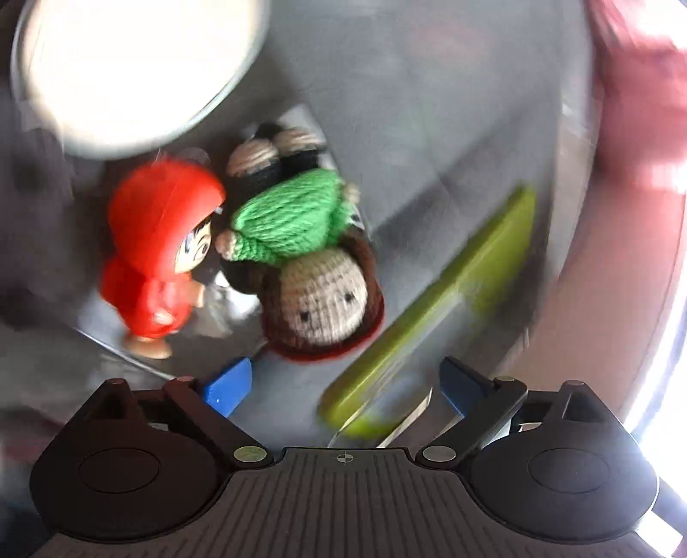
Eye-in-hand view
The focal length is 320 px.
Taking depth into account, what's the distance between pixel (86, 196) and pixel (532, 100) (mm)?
479 millimeters
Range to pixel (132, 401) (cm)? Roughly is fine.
8 centimeters
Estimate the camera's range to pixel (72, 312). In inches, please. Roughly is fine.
5 inches
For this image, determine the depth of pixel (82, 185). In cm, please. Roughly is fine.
11 centimeters
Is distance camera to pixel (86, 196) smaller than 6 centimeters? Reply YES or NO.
NO
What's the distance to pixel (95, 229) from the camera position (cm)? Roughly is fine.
13 centimeters
